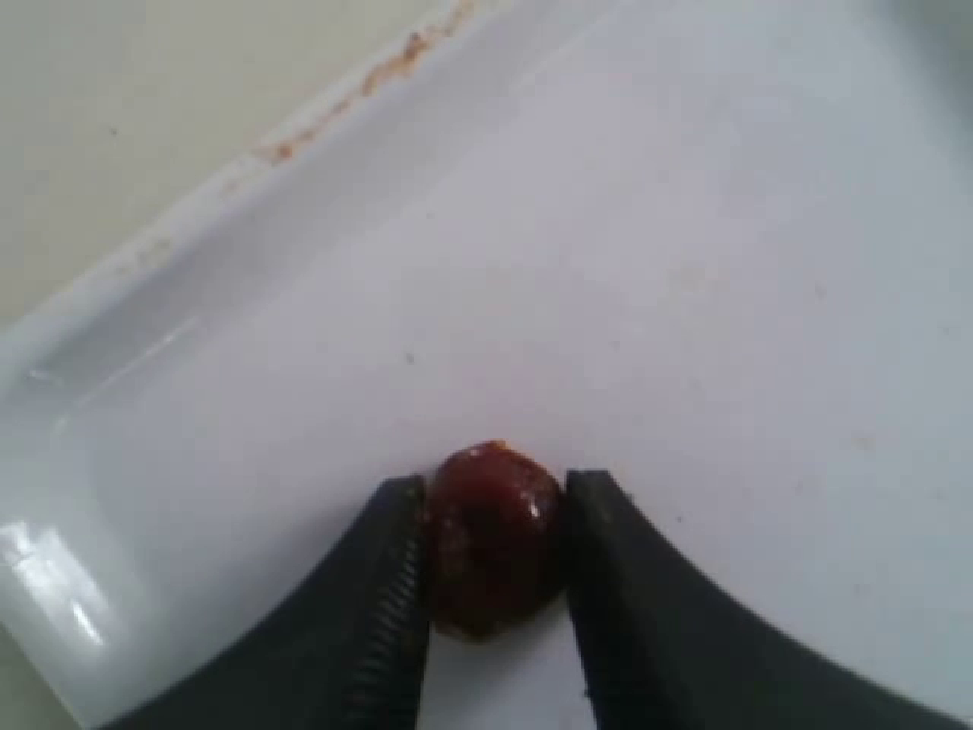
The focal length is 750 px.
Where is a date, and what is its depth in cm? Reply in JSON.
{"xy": [487, 555], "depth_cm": 11.2}
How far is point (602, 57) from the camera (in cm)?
12.1
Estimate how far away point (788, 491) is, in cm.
12.5
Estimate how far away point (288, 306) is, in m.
0.126
